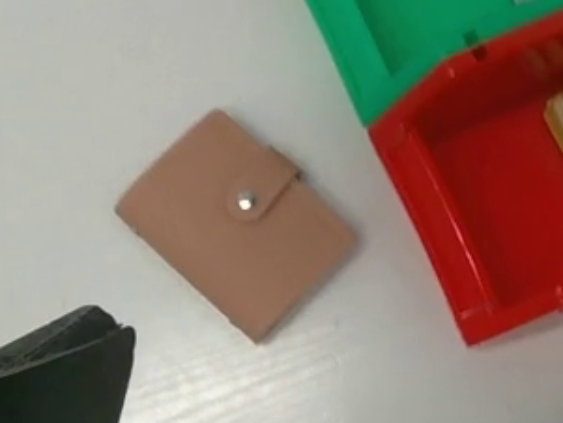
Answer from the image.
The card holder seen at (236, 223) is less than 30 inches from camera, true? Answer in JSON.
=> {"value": true}
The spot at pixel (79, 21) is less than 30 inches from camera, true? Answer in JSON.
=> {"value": true}
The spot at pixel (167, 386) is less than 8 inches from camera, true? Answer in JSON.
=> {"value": false}
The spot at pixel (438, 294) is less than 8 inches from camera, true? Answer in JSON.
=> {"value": false}
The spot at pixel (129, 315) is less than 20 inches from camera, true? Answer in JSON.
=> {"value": true}
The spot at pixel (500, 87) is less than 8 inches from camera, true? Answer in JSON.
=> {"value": false}
